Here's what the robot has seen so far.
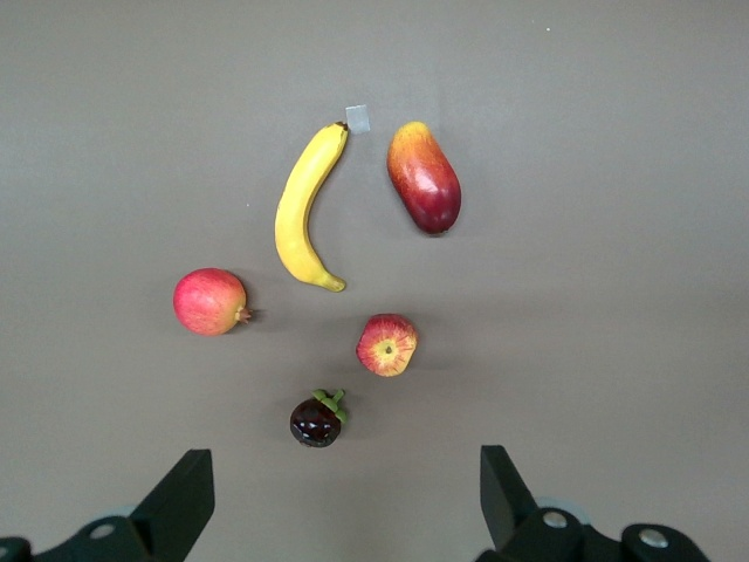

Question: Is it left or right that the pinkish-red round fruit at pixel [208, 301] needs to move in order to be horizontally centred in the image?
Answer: right

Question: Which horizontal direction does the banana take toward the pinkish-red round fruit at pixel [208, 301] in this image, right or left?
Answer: left

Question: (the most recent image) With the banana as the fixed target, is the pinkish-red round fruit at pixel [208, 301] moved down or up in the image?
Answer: up

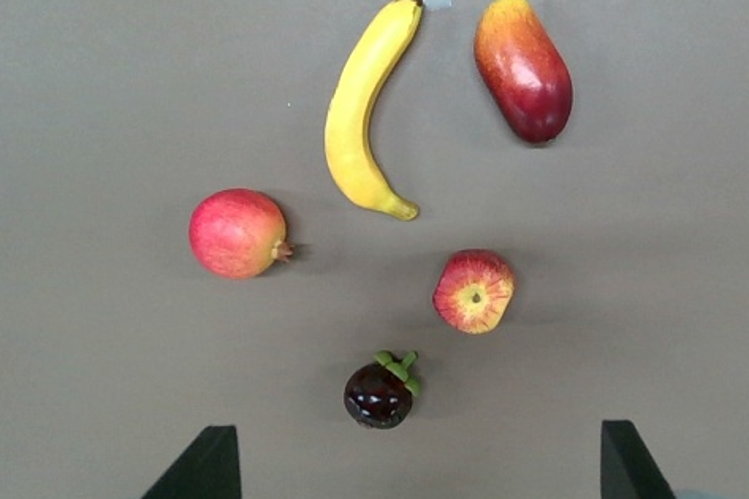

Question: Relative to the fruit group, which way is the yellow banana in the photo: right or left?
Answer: left

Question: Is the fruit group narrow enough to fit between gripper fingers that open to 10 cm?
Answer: yes

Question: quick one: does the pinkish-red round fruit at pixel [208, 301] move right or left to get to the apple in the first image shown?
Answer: right

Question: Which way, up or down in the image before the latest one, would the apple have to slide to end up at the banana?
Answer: up

